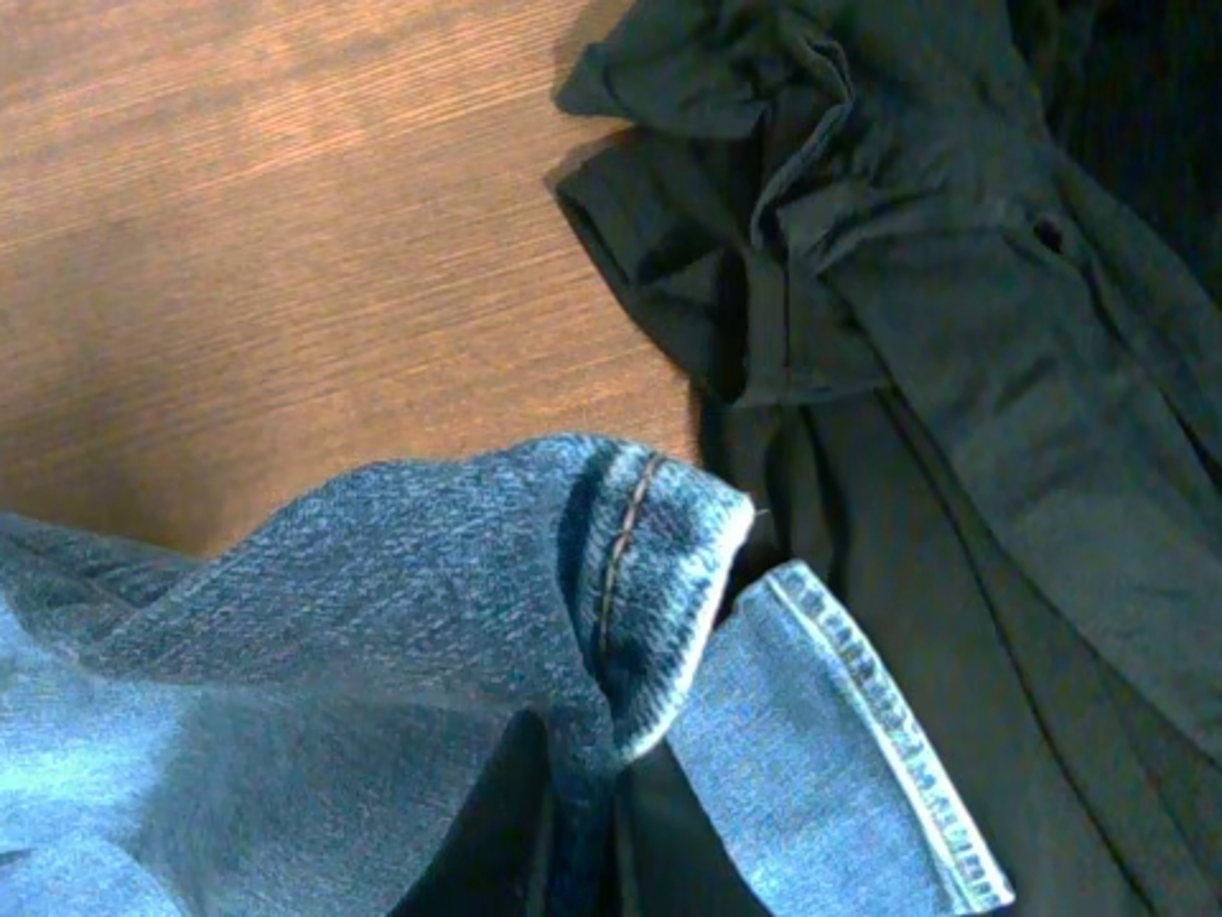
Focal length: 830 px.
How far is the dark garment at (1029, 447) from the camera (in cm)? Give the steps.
Real size: about 17.9 cm
Edges: (832, 590), (1218, 311)
Size in pixels = sqrt((1218 - 832)^2 + (590 - 311)^2) = 476 px
Distance = focal length * real size / size in pixels = 830 * 17.9 / 476 = 31.2 cm
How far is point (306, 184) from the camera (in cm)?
36.1
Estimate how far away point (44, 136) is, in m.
0.363
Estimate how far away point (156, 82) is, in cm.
36.7
